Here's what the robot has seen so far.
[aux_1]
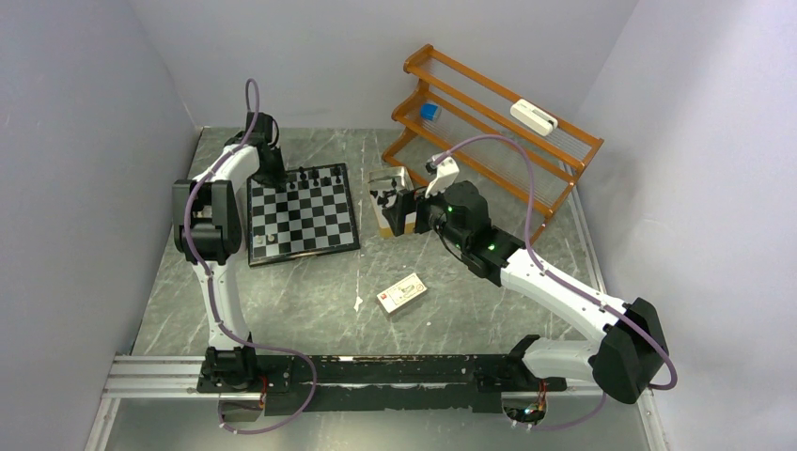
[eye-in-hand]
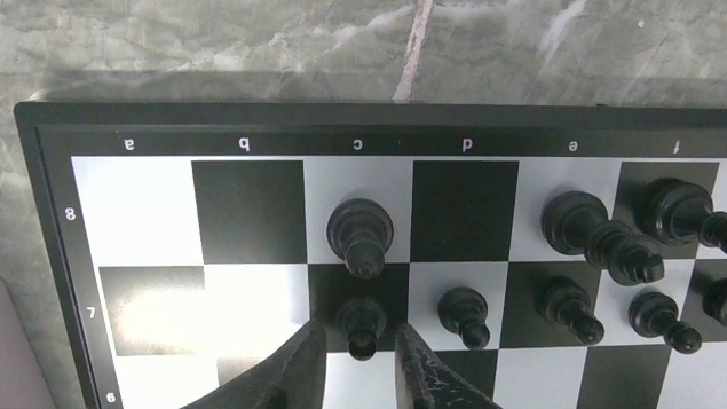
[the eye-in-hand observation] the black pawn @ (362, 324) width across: 14 mm
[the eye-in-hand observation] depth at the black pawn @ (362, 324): 160 mm
